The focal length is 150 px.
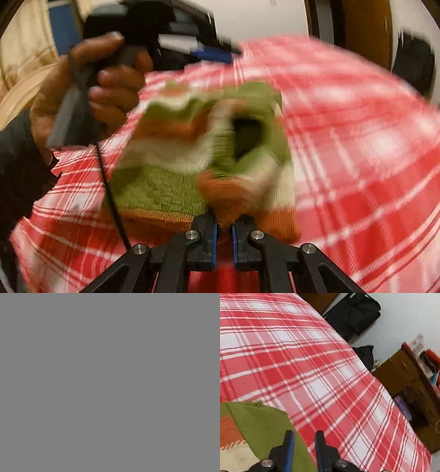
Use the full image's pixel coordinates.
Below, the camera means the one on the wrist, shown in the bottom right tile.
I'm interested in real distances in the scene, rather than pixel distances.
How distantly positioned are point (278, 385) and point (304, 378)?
72mm

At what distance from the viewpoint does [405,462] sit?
0.35 metres

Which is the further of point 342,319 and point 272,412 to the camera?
point 342,319

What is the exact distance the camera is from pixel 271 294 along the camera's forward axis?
0.49m

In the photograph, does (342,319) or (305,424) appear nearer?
(305,424)

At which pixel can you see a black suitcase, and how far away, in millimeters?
(353, 312), 1851 millimeters

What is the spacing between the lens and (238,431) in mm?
128

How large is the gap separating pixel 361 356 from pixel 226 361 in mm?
1789

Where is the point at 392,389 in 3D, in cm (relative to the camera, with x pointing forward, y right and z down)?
(139.8, 63.4, 5.6)

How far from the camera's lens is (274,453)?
0.08 m

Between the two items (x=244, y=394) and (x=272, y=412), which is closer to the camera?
(x=272, y=412)

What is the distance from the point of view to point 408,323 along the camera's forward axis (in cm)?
158.8

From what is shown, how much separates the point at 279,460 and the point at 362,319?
199.4cm

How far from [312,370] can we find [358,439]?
19.4 centimetres

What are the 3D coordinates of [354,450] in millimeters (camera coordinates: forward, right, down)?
(284, 55, 139)

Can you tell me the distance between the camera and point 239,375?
0.683 feet

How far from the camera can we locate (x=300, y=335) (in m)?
0.42

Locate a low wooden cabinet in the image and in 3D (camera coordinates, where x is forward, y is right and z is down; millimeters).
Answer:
(417, 397), at (1295, 878, 120)

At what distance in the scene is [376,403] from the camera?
0.46 meters
